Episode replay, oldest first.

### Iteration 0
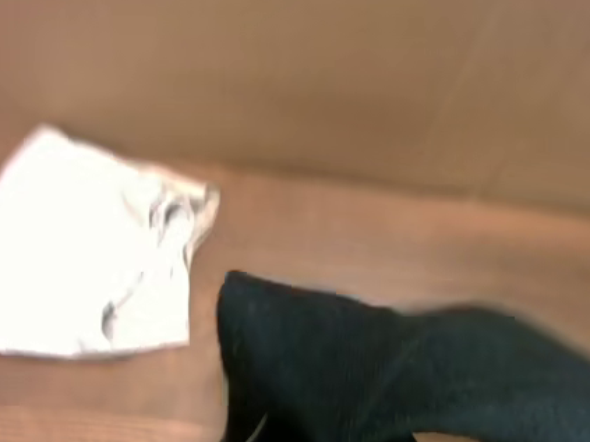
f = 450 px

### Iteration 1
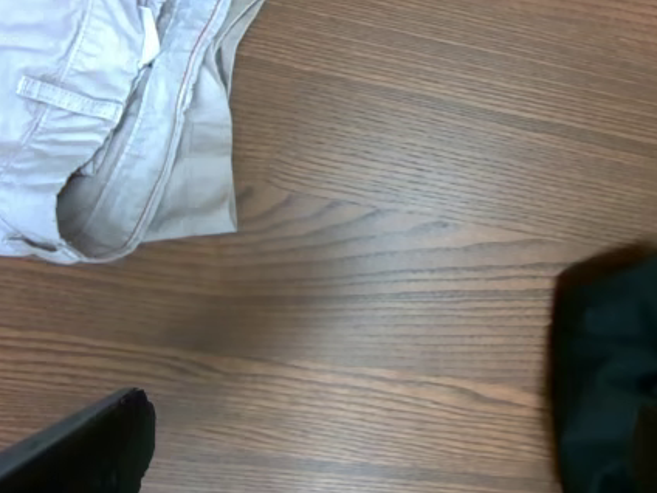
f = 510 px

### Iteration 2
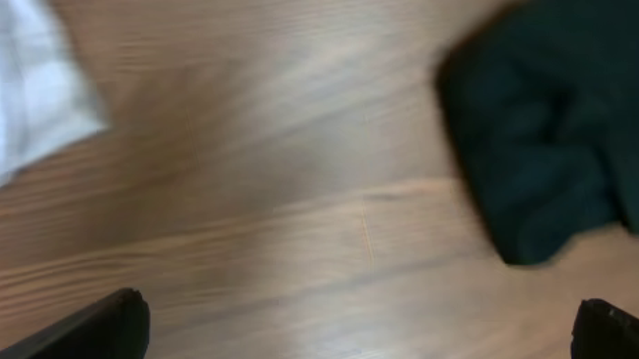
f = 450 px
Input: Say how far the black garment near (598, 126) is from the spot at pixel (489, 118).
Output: Approximately 8.1 cm
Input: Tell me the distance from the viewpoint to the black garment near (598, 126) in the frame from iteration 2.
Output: Approximately 31.4 cm
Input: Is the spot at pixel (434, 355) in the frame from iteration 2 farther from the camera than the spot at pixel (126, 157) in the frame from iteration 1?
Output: Yes
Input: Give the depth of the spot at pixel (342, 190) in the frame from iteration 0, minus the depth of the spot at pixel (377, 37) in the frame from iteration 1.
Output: 36.3 cm
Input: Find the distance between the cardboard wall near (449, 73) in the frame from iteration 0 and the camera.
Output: Approximately 53.9 cm
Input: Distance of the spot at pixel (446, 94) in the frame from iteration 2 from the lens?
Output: Approximately 35.9 cm
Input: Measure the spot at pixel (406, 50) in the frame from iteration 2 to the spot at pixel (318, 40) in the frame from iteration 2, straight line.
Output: Approximately 7.3 cm
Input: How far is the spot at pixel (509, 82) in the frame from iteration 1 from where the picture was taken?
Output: Approximately 37.7 cm
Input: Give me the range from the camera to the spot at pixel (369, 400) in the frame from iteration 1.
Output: Approximately 38.2 cm
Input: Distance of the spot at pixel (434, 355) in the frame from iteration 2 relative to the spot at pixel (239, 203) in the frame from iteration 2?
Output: Approximately 22.3 cm
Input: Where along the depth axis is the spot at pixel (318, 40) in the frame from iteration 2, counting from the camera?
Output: Approximately 35.2 cm
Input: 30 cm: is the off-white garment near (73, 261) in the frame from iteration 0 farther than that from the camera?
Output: Yes
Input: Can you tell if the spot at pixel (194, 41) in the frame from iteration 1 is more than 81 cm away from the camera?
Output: No
